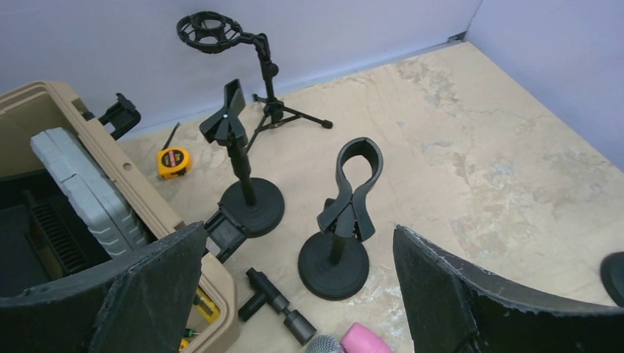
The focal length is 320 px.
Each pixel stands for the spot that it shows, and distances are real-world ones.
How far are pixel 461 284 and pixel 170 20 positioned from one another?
1.910ft

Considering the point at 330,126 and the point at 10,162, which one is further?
the point at 330,126

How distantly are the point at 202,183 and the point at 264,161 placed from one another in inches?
4.61

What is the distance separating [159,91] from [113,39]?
0.389ft

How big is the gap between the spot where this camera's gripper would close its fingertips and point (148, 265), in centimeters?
6.9

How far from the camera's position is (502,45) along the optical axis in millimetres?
776

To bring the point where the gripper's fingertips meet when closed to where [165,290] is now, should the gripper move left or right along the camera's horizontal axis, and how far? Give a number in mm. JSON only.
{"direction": "left", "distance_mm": 43}

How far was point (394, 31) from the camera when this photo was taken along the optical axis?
2.429 ft

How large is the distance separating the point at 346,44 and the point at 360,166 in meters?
0.300

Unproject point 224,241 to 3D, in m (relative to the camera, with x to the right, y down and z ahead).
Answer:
(-0.107, 0.073, 0.367)

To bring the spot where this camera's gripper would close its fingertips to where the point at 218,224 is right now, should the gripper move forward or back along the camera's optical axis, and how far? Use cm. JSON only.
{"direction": "forward", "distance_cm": 22.7}

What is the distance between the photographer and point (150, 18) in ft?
1.620

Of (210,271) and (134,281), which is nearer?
(134,281)

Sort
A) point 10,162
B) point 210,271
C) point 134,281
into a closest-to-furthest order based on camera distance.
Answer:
point 134,281 → point 210,271 → point 10,162

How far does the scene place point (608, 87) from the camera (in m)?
0.611

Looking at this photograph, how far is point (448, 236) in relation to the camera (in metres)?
0.524

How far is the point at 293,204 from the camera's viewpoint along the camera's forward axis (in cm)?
54.7

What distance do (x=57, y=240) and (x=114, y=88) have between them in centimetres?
28.5

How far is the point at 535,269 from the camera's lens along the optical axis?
0.498 metres

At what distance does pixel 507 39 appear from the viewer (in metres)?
0.761

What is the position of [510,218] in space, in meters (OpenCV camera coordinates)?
(0.337, 0.069, 0.547)

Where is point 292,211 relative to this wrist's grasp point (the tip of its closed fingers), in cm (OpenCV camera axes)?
(-3.4, 3.0, 39.0)

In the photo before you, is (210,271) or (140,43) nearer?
(210,271)

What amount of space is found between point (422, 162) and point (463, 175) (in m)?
0.078

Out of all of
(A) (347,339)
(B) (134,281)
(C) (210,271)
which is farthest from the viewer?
(A) (347,339)

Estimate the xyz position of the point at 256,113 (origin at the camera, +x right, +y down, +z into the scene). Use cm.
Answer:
(-12.6, -13.7, 66.0)

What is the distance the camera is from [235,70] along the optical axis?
635 mm
